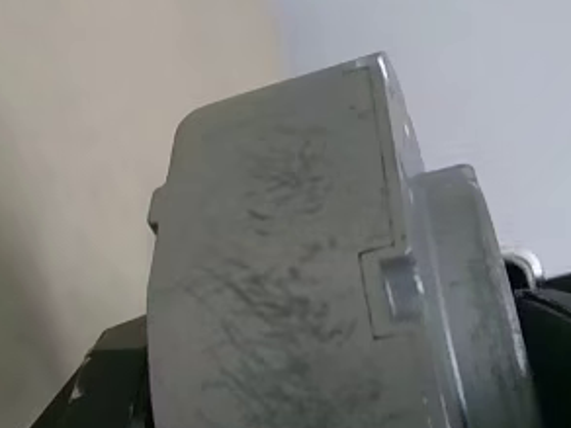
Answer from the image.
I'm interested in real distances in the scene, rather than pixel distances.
distance pixel (40, 264) to pixel (8, 266):
1.6cm.
distance from pixel (59, 227) to pixel (440, 198):
14.7cm.
pixel (8, 266) camera distance:
18.2cm.
pixel (59, 227) compared to pixel (276, 268), nearer:
Pixel (276, 268).
